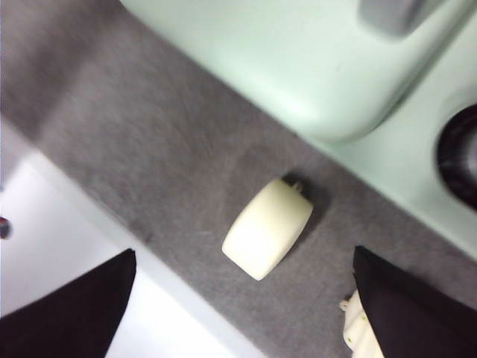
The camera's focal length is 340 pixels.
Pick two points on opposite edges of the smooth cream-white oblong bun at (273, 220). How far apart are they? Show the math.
Actual size ≈ 6.9 cm
Edge pixels: (238, 265), (301, 185)
Size in pixels = √((301 − 238)² + (265 − 185)²) = 102 px
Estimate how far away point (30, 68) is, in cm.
30.6
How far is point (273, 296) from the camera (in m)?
0.24
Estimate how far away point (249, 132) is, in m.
0.24
